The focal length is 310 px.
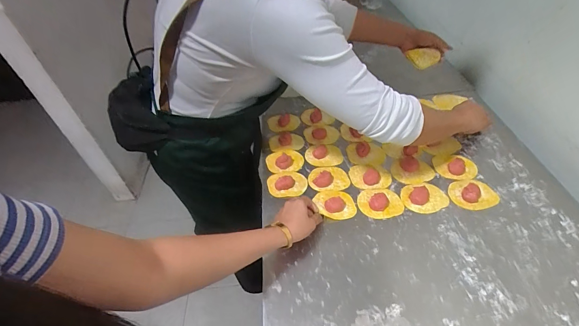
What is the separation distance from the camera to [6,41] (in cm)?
118.7

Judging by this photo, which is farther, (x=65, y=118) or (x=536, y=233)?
(x=65, y=118)

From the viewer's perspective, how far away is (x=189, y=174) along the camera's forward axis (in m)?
0.730

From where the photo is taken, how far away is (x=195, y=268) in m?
0.390

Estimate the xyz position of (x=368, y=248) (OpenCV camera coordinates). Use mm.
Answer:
(144, 156, 566)

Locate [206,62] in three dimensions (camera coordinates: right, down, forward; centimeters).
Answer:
(-14.5, -17.5, 54.0)

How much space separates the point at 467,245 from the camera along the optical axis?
548 mm

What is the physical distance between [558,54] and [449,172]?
45.7 centimetres

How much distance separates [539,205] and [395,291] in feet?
1.111

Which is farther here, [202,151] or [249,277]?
[249,277]

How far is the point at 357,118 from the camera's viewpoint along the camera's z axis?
519 millimetres

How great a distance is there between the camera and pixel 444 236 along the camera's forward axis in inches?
22.23

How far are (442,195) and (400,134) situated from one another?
187mm

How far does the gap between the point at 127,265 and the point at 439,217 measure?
1.735 ft

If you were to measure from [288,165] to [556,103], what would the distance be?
692 millimetres

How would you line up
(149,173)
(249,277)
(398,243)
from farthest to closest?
(149,173), (249,277), (398,243)

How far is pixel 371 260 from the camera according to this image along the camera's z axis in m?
0.553

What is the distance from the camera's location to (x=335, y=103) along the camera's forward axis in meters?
0.518

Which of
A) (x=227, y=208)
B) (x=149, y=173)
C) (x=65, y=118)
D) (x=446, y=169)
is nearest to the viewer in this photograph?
(x=446, y=169)

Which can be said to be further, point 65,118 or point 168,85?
point 65,118

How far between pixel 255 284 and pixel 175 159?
788 millimetres

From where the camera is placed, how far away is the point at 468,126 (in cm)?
63.3

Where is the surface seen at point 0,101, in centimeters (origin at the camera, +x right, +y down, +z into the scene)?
(-187.6, -39.8, 201.3)
